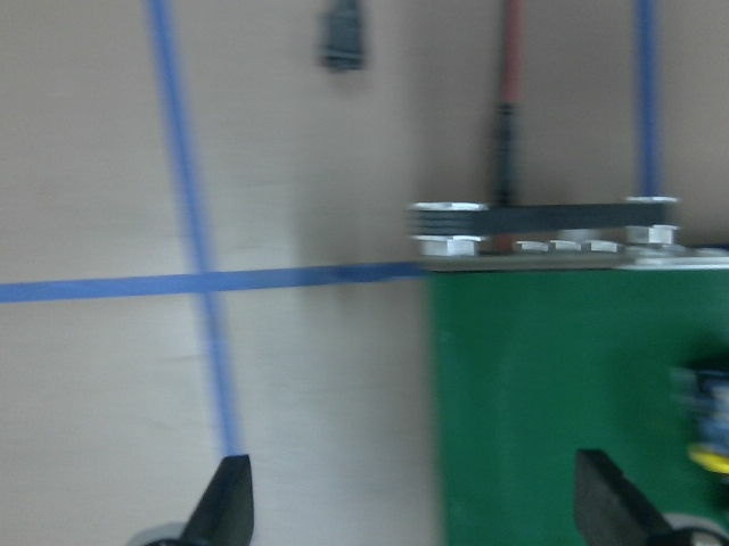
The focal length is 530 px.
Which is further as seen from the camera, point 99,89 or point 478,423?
point 99,89

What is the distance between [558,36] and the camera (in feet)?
0.87

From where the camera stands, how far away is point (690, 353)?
0.22m

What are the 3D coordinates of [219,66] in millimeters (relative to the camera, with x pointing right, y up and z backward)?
(-73, 103, -260)

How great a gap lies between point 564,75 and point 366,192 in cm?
11.7

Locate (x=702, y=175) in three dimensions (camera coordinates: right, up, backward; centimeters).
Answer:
(17.8, 5.3, -28.0)

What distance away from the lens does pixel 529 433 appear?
21.8 centimetres

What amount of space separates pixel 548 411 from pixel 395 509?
0.417 ft

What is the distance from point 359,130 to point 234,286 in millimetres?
104

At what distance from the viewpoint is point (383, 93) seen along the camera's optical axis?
26.5 cm

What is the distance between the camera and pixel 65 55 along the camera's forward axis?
0.840 feet

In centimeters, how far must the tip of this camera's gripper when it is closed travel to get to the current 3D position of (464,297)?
7.4

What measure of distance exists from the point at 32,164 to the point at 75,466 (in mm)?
163

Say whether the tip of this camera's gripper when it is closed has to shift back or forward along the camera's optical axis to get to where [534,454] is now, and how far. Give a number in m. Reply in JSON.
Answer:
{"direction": "forward", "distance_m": 0.059}

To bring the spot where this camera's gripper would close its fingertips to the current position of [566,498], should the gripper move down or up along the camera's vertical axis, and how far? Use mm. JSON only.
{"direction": "down", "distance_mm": 37}

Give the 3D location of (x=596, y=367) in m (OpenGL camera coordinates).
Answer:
(0.093, -0.038, -0.216)

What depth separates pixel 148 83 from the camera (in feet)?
0.85

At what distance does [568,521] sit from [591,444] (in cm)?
3.6

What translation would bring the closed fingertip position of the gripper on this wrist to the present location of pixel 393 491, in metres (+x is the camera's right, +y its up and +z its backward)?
(0.002, -0.065, -0.138)

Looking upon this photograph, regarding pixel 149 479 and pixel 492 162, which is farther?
pixel 149 479

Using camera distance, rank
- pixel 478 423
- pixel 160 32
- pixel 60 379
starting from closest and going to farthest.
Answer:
1. pixel 478 423
2. pixel 160 32
3. pixel 60 379

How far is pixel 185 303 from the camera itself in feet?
0.91

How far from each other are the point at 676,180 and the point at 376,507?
9.54 inches

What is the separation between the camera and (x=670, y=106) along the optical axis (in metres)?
0.27

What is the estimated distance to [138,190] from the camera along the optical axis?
10.54 inches

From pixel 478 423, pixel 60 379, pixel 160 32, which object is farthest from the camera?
pixel 60 379

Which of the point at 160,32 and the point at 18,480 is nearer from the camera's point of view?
the point at 160,32
